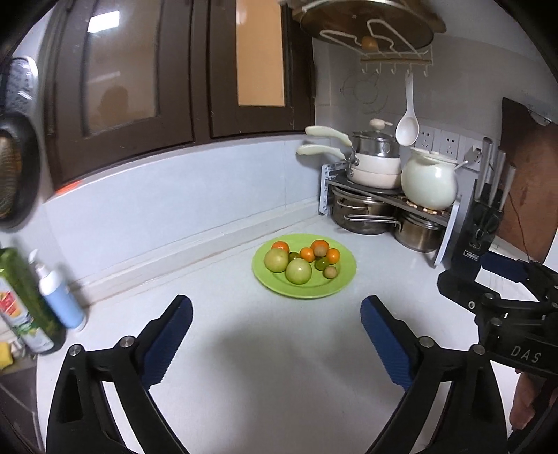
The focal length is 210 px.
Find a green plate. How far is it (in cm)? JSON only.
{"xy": [318, 287], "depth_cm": 39.4}
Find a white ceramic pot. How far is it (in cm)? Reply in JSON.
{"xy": [429, 183], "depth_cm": 37.8}
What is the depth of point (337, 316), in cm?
34.1
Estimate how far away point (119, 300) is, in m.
0.360
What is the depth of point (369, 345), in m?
0.282
